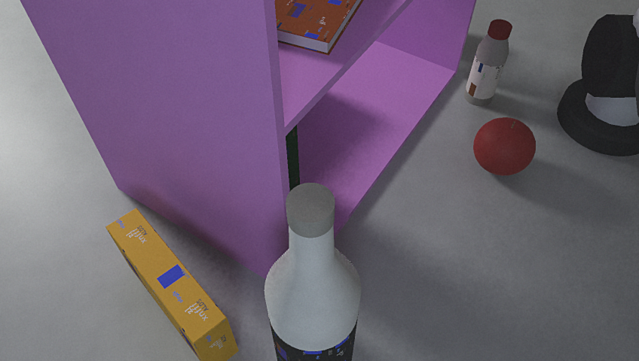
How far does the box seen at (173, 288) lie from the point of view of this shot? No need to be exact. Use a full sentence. The range from the camera to the box seen at (173, 288) is 0.50 metres.
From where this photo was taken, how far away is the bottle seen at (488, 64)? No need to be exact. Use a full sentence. The distance between the camera and the bottle seen at (488, 64) comes out to 0.73 metres.
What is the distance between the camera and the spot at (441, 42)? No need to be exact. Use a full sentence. The z-distance from the camera to the spot at (441, 42) is 0.80 metres.
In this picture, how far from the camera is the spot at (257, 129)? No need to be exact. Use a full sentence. The distance between the camera and the spot at (257, 129) comes out to 0.39 metres.
